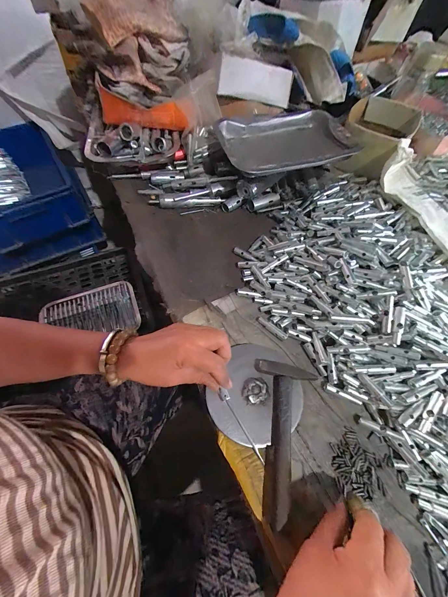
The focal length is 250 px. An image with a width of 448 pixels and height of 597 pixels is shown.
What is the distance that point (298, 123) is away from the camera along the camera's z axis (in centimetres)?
54.3

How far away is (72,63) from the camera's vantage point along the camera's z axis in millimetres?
513

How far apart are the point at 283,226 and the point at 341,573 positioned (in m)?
0.460

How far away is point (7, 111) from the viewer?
83.9cm

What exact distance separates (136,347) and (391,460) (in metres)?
0.344

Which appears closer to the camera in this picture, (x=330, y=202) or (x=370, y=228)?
(x=370, y=228)

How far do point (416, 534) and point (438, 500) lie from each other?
46mm

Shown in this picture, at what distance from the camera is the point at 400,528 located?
0.930ft

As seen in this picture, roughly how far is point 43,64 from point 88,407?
993 mm

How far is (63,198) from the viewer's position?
2.444ft

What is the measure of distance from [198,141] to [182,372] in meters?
0.476

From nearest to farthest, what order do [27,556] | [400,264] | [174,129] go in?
[27,556] < [400,264] < [174,129]

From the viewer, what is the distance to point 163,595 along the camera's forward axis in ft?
1.120

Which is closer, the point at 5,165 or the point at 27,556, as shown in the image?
the point at 27,556

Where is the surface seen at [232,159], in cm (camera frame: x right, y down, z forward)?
(1.5, -23.9, 43.3)

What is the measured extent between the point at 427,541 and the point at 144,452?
0.426m

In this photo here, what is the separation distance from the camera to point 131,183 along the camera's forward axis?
52.9 centimetres

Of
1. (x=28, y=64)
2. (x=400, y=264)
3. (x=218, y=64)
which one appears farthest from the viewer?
(x=28, y=64)

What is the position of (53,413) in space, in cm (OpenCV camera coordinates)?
(-28.0, 18.9, 41.3)

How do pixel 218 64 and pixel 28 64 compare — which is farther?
pixel 28 64

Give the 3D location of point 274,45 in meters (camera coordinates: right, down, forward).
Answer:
(0.099, -0.495, 0.492)

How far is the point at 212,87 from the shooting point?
479 millimetres

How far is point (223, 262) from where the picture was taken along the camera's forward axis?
1.495 feet
